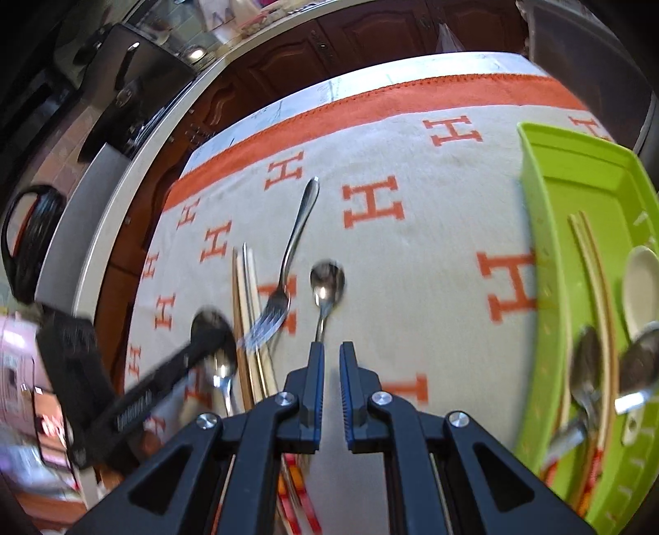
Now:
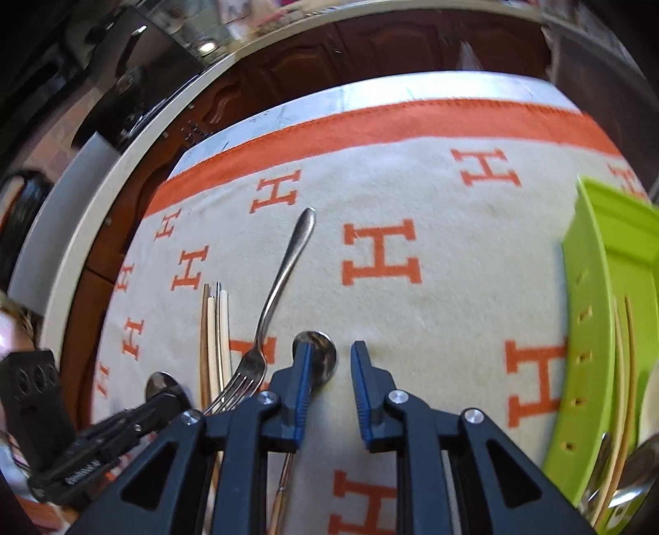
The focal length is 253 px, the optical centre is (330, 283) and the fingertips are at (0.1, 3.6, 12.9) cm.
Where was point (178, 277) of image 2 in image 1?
[205, 251]
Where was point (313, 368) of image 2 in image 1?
[327, 286]
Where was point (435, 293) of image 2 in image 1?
[416, 224]
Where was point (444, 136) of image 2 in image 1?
[418, 110]
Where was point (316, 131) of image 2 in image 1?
[311, 120]
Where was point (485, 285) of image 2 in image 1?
[455, 214]
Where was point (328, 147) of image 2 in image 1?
[323, 131]
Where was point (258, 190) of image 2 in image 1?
[269, 171]
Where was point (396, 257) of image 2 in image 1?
[384, 203]
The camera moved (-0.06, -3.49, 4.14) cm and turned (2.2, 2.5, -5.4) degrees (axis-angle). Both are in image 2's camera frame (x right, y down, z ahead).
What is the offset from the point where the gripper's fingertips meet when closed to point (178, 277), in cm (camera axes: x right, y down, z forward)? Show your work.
Match in image 1: (205, 251)
Lens distortion: too large to triangulate
Estimated depth ~ 21.5 cm
Right of the camera ~ -14.9 cm
Down from the camera ~ -0.6 cm
From the fingertips = (right, down, depth) - fingertips = (-14.9, -0.6, 21.5) - (0.1, 3.6, 12.9) = (-15.0, -4.2, 8.6) cm
Between the fingers? no
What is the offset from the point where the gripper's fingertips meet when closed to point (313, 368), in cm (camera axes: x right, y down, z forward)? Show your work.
Match in image 1: (327, 286)
Lens distortion: small
Without the rotation = (327, 286) rotated by (-2.2, -2.5, 5.4) degrees = (315, 295)
Disparity in y = 295 - 368 = -73 px
Pixels from centre = 295 - 283 = 12 px
Depth = (focal length * move down - pixels from centre * move ahead) / disparity = (253 * (-3.49) - 12 * 4.14) / (-73) = (-882.97 - 49.68) / (-73) = -932.65 / (-73) = 12.8 cm
Right of the camera ~ -0.9 cm
Down from the camera ~ 4.5 cm
From the fingertips = (right, down, depth) - fingertips = (-0.9, 4.5, 12.8) - (0.1, 3.6, 12.9) = (-1.0, 0.9, -0.1) cm
Between the fingers? yes
